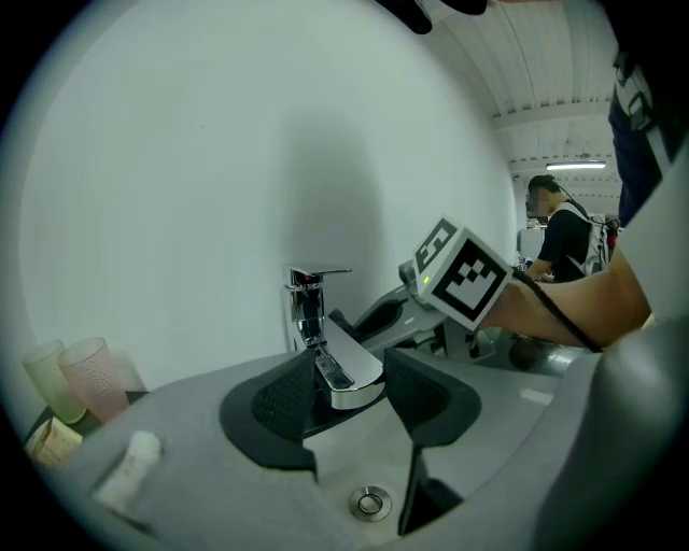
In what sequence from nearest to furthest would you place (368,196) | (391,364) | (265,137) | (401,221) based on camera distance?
1. (391,364)
2. (265,137)
3. (368,196)
4. (401,221)

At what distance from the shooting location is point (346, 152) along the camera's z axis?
259mm

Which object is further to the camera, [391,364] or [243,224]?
[243,224]

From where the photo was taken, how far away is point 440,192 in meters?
0.438

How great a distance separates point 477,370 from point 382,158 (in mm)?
386

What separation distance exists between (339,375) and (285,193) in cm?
23.4

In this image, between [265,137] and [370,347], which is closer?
[370,347]

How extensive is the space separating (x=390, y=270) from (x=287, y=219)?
0.225 metres

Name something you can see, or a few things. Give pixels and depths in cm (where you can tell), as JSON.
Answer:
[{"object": "spout", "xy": [351, 377], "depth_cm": 9.5}, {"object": "drain", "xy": [371, 502]}, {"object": "person", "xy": [556, 230]}]

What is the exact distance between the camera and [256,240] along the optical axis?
20.0 centimetres

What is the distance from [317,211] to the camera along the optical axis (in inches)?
9.60

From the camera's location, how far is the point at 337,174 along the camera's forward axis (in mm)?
256

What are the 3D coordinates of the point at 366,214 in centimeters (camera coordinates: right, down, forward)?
(3.8, -10.9, 29.4)

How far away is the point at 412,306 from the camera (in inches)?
6.27

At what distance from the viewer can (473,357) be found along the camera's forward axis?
148 millimetres

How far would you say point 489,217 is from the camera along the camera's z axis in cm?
74.3

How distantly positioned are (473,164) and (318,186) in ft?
3.081

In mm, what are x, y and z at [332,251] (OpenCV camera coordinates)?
(-23, -35, 263)
